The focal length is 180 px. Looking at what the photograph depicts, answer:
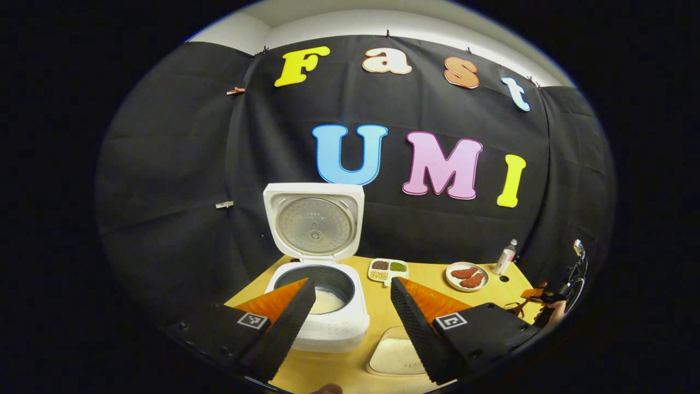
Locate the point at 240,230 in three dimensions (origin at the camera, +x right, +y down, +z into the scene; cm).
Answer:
(-62.9, 19.7, 84.6)

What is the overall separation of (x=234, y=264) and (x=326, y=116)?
1.055 metres

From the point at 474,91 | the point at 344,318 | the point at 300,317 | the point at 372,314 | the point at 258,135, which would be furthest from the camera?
the point at 258,135

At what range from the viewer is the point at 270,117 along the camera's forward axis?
0.746 meters

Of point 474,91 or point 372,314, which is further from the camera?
point 474,91

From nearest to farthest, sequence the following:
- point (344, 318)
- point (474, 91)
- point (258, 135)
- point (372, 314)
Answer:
1. point (344, 318)
2. point (372, 314)
3. point (474, 91)
4. point (258, 135)

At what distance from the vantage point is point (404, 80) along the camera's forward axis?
586mm

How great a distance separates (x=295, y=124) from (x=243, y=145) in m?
0.328

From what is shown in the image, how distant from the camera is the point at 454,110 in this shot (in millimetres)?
572

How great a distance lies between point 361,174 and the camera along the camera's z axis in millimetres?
750

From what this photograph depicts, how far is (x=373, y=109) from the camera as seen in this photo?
0.661 meters

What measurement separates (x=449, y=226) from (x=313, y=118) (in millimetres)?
852

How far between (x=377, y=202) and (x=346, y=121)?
1.414ft

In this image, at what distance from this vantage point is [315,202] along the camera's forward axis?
0.401 m

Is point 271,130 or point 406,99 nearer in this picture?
point 406,99

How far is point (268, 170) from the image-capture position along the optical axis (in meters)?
0.813

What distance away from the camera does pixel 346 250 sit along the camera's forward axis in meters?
0.468

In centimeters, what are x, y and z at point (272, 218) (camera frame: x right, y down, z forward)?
(-19.8, 5.1, 41.3)

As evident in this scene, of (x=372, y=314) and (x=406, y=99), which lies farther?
(x=406, y=99)

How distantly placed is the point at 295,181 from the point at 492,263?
117.6 cm

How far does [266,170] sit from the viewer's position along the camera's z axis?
2.671 ft

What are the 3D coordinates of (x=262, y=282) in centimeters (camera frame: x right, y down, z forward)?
(-33.2, 35.2, 53.1)

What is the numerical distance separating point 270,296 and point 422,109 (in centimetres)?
81.8
